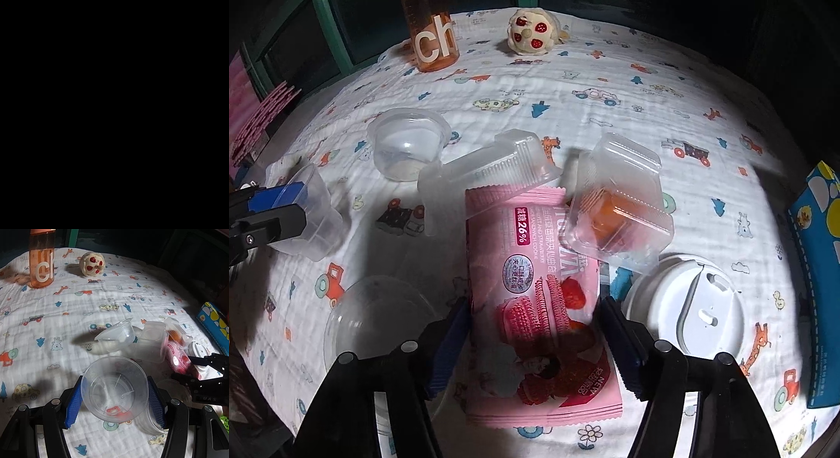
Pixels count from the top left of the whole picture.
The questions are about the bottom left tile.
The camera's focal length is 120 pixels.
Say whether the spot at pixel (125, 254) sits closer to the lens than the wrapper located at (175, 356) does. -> Nope.
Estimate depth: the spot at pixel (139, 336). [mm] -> 221
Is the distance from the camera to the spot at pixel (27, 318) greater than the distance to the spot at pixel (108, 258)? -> Nope.
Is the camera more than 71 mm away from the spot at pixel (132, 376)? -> Yep.
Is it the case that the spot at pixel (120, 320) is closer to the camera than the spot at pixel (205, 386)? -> Nope.
